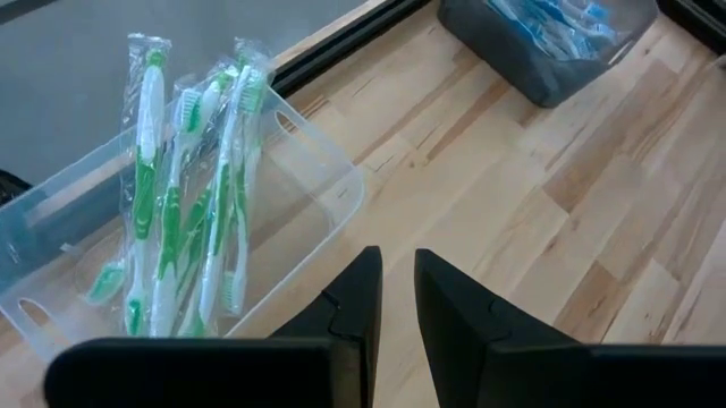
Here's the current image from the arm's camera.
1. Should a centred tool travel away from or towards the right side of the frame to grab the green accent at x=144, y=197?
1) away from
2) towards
1
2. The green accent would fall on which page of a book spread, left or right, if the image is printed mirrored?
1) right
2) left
1
